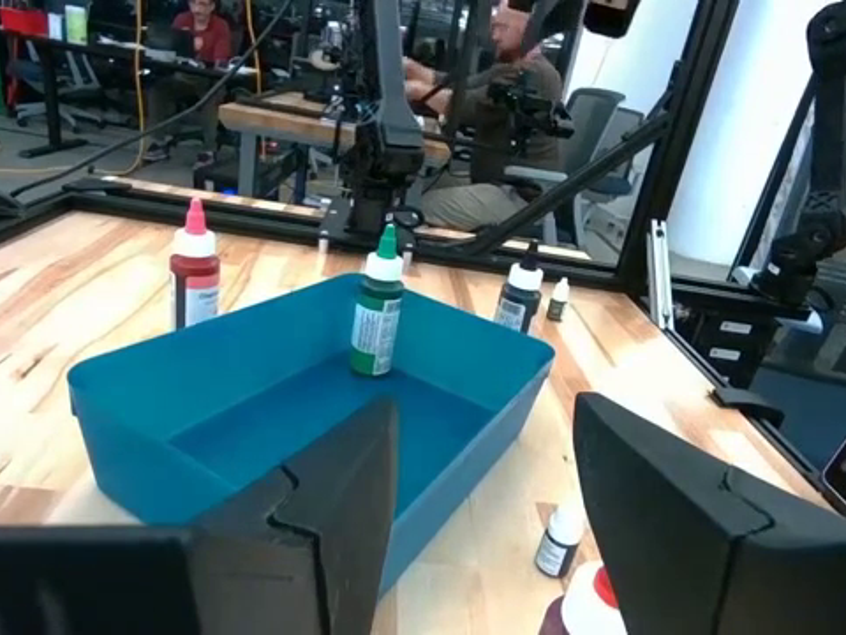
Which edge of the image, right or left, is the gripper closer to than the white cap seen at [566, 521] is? left
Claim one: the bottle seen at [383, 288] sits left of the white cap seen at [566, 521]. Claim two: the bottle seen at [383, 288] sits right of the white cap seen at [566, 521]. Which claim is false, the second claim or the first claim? the second claim
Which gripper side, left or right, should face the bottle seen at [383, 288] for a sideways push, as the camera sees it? left
